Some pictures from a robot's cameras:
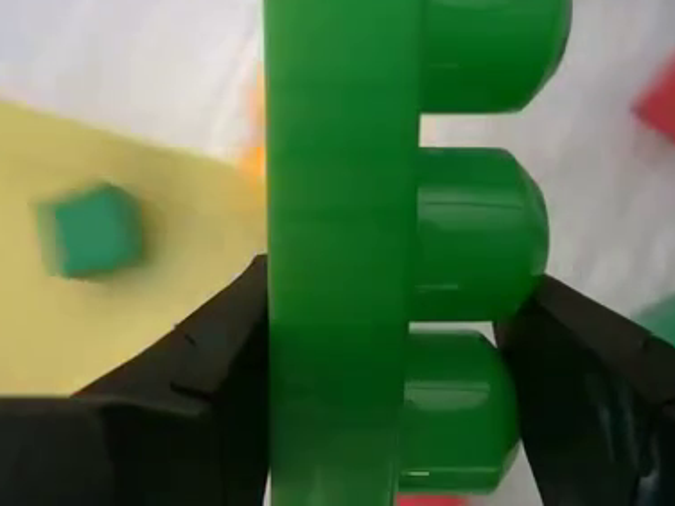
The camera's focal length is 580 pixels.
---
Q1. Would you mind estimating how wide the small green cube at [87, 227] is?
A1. 40 mm.

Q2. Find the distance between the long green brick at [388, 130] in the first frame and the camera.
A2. 69 mm.

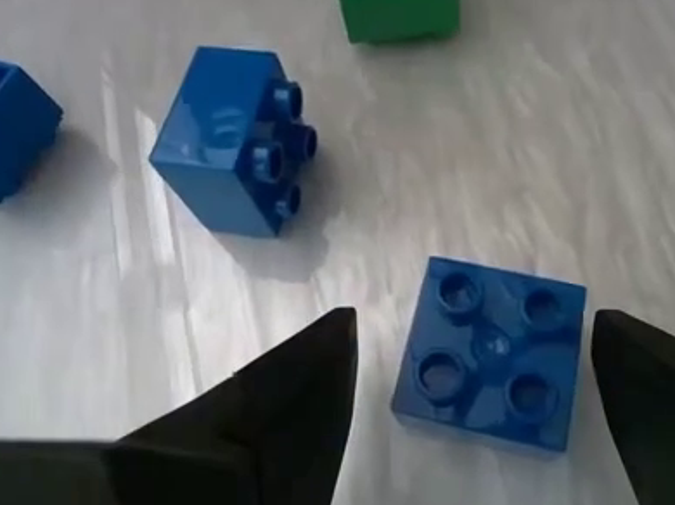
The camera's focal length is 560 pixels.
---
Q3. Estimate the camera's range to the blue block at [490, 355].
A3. 107 mm.

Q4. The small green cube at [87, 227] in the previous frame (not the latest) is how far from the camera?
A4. 229 mm.

